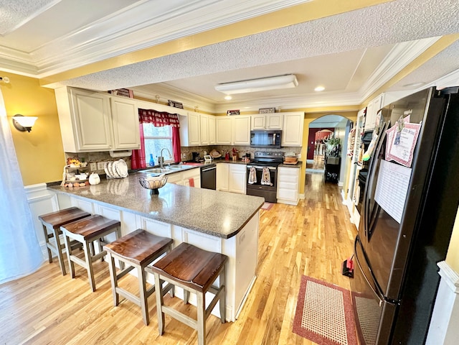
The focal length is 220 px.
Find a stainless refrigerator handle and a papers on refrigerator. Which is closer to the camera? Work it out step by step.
Stainless refrigerator handle: pixel (371, 179), depth ≈ 139.3 cm
Papers on refrigerator: pixel (392, 188), depth ≈ 114.6 cm
Compare the depths: 114.6 < 139.3
Closer to the camera: papers on refrigerator
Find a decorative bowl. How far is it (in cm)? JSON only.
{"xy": [153, 182], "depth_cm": 198.0}
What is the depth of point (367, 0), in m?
1.00
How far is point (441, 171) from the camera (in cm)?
98.4
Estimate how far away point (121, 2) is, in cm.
138.6
